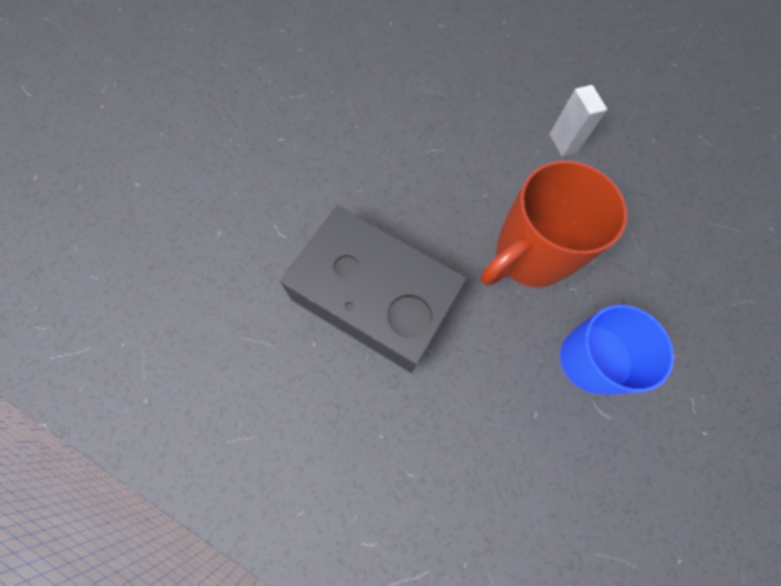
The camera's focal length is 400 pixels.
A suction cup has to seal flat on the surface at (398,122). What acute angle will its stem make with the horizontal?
90 deg.

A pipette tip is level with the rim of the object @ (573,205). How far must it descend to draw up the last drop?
2.9 inches.

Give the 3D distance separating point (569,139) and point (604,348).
7.4 inches.

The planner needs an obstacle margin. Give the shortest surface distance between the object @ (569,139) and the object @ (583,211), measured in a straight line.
2.8 inches.

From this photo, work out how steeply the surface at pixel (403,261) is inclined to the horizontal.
0 deg.

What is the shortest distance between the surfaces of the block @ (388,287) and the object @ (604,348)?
3.4 inches.

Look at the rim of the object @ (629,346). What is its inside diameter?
2.2 inches.

